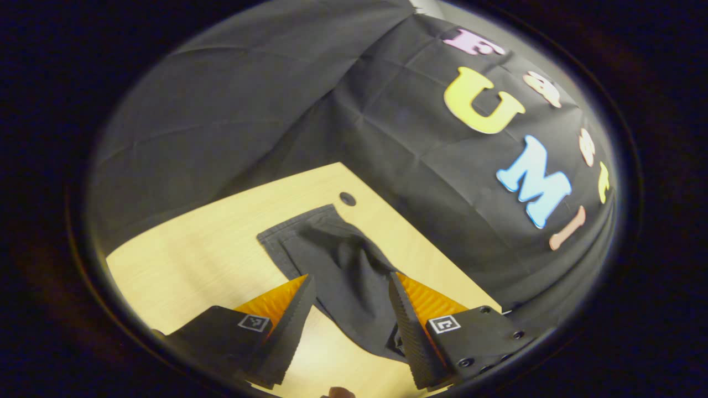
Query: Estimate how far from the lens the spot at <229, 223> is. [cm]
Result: approximately 29.1 centimetres
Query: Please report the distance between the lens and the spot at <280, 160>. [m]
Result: approximately 1.195 metres
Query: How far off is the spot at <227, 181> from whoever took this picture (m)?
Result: approximately 0.820 metres
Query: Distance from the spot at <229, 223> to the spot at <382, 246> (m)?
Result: approximately 0.397 metres
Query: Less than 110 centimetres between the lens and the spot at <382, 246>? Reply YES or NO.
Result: YES
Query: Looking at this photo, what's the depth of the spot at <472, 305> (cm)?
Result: approximately 45.6 centimetres
